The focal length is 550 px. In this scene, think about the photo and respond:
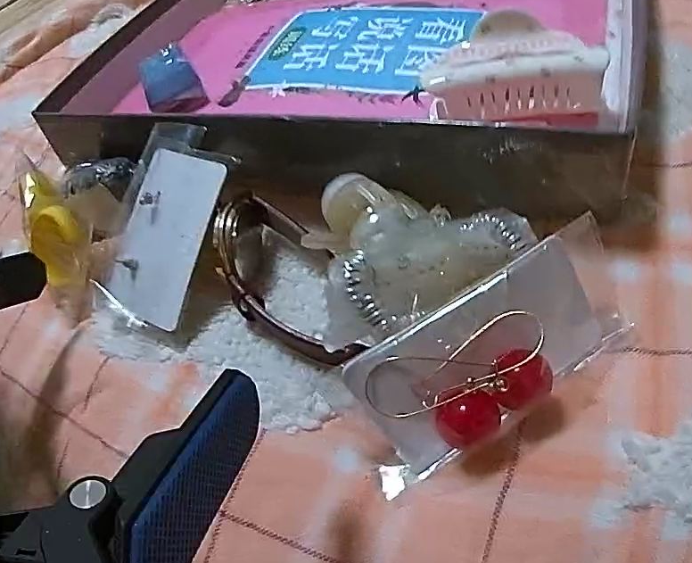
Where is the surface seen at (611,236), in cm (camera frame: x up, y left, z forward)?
(1.4, -8.9, 16.9)

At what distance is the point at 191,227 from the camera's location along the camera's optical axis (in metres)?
0.197

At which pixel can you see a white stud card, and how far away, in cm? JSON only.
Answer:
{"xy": [168, 234], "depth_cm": 20.0}

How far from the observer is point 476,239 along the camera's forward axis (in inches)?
6.28

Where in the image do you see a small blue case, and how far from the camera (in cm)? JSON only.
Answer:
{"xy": [172, 78], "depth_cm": 27.0}

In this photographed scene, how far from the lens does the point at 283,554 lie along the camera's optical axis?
0.471 feet

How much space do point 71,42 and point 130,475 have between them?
1.647ft

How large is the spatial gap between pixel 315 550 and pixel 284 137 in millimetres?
138

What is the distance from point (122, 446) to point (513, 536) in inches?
5.23

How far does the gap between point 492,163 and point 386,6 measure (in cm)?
18.4

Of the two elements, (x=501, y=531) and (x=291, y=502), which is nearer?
(x=501, y=531)

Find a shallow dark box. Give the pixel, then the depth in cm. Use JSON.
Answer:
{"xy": [341, 153], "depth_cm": 19.1}

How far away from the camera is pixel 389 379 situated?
140 millimetres

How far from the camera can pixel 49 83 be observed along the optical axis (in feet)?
1.343

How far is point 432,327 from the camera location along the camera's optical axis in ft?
0.454

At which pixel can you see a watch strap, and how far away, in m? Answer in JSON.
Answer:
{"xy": [279, 327], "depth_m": 0.184}

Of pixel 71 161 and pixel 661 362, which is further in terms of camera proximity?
pixel 71 161

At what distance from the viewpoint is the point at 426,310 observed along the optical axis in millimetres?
146

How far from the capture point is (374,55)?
264mm

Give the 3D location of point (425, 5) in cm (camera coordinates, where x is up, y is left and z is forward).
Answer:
(16.1, -4.1, 29.0)

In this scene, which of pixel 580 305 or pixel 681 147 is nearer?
pixel 580 305
